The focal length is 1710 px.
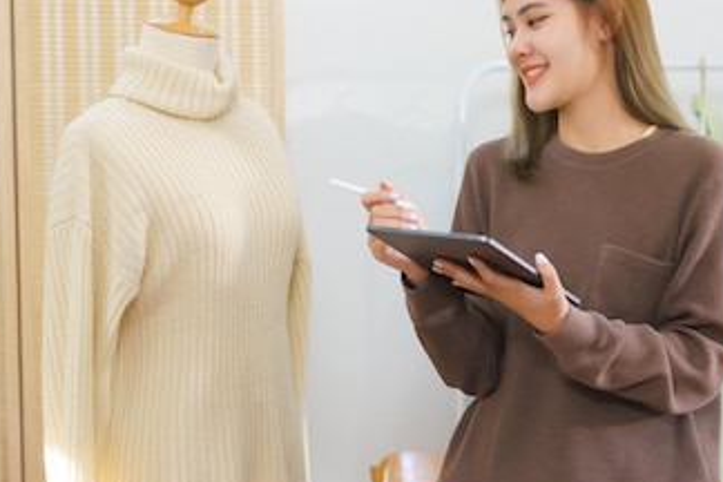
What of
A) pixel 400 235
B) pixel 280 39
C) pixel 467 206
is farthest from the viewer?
pixel 280 39

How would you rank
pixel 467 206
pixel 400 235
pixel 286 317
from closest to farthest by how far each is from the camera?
1. pixel 400 235
2. pixel 467 206
3. pixel 286 317

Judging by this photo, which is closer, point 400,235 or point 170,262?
point 400,235

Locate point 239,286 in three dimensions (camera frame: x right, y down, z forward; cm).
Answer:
(-20, 8, 283)

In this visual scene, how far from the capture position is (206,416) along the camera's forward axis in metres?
2.80

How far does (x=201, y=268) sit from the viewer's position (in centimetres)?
279

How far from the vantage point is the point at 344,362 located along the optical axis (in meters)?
3.89

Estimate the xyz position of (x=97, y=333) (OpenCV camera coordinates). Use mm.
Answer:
(-423, 149, 2776)

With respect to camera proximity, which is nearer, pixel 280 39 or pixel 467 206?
pixel 467 206

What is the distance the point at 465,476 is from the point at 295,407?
2.16 feet

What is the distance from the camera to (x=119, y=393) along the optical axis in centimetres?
280

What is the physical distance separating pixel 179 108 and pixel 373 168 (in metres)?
1.08

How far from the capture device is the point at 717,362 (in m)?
2.31

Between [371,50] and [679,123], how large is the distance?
1.49m

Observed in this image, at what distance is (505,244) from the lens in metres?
2.48

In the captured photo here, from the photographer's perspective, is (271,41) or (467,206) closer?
(467,206)

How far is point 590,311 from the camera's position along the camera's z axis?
2339 millimetres

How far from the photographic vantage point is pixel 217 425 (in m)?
2.81

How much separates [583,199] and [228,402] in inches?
28.9

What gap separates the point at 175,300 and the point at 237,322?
0.11 metres

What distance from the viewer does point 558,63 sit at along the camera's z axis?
246 centimetres

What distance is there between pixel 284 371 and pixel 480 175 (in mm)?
600

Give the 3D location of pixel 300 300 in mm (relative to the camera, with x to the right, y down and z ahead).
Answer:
(-108, 105, 3047)
